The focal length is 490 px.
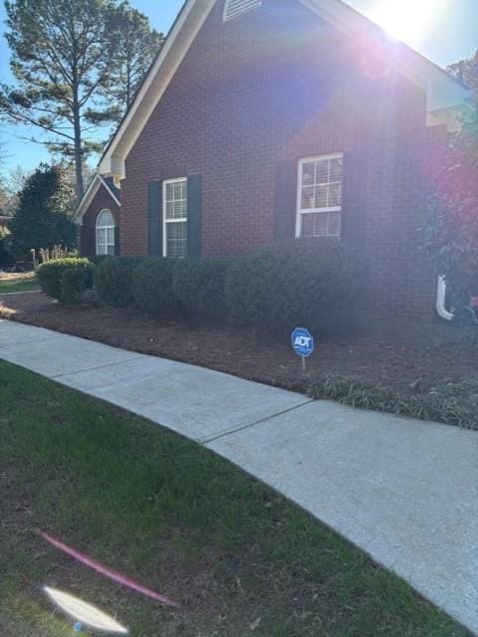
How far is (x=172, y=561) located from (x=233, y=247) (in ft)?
24.7

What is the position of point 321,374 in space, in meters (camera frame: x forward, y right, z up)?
(5.05, 0.85, -0.58)

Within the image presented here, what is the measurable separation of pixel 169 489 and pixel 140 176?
9.54 meters

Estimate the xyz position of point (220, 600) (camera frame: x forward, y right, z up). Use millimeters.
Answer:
(2150, -81, -1242)

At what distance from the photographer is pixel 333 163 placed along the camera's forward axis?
8.01m

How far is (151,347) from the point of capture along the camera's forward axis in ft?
22.0

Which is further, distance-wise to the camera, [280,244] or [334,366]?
[280,244]

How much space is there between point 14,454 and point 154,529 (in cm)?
154

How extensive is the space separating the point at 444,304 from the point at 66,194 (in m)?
22.7

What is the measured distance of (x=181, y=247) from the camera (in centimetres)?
1064

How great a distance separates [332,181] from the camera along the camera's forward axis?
315 inches

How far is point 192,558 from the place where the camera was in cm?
240

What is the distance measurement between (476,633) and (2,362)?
5801 mm

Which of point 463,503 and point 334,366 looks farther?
point 334,366

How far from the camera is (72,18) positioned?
83.0 feet

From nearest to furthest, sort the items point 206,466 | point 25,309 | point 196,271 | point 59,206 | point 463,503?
point 463,503 → point 206,466 → point 196,271 → point 25,309 → point 59,206

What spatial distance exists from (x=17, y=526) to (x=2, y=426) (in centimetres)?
155

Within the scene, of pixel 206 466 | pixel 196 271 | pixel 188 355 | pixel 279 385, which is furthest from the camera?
pixel 196 271

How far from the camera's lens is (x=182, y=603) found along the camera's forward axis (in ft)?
7.04

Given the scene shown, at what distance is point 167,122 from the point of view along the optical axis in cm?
1067

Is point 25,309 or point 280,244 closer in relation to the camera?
point 280,244

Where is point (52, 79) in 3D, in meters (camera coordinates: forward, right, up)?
(27.05, -10.33, 13.25)

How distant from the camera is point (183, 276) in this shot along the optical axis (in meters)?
7.54
